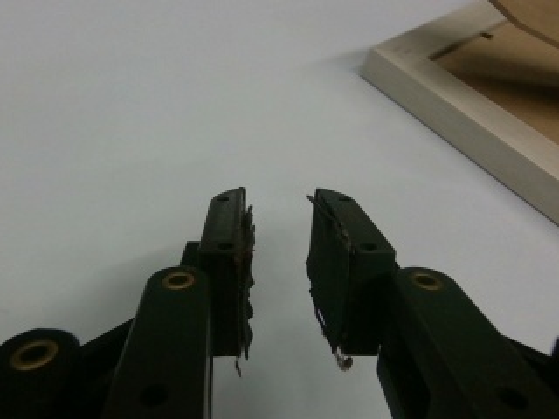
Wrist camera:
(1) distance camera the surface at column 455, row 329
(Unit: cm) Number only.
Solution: 6.4
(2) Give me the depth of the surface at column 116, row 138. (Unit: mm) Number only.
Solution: 190
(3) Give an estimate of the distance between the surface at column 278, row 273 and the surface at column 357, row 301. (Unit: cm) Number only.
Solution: 8.8
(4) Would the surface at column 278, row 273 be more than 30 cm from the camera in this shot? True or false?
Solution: False.
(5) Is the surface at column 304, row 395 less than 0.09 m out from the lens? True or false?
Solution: False.
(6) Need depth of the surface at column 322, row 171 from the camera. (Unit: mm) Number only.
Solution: 205
